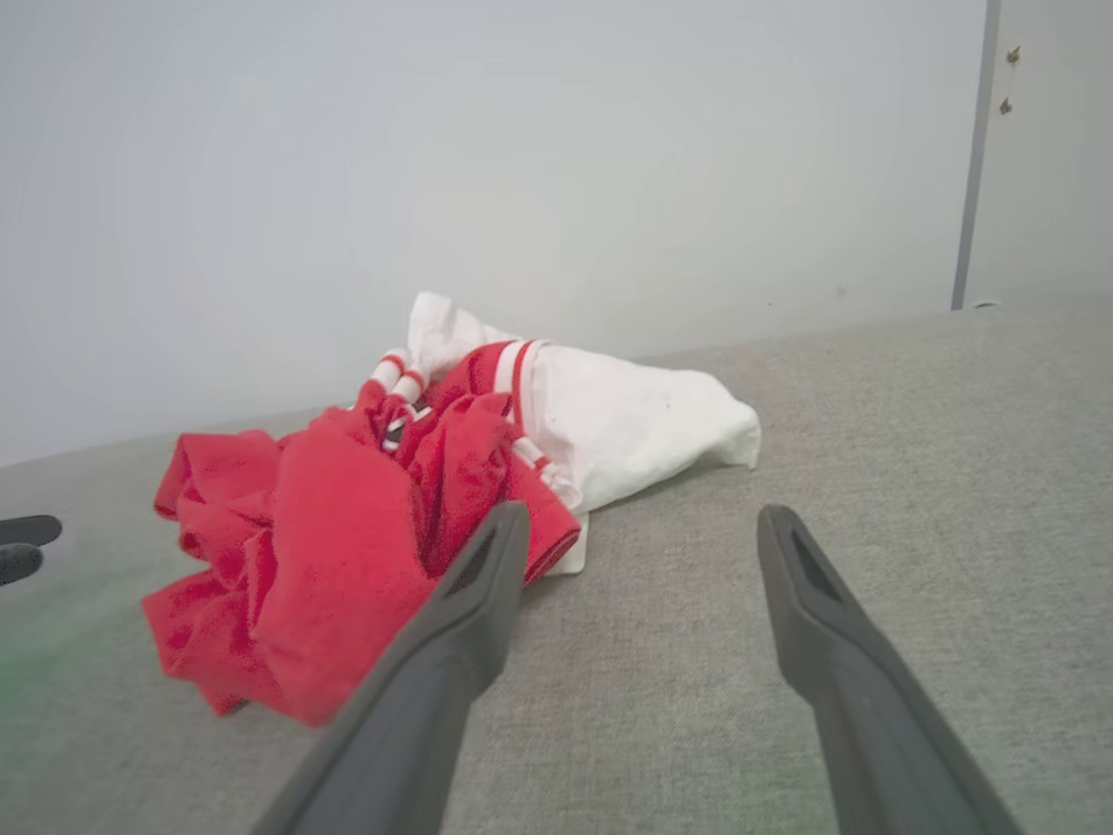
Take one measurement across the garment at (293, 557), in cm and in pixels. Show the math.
Physical span ≈ 13.2 cm
Opposite edges: (154, 630), (523, 438)
Apparent span = √((523 − 154)² + (630 − 438)²) = 416 px
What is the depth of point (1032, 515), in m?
0.196
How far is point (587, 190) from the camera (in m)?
0.462
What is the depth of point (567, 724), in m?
0.164
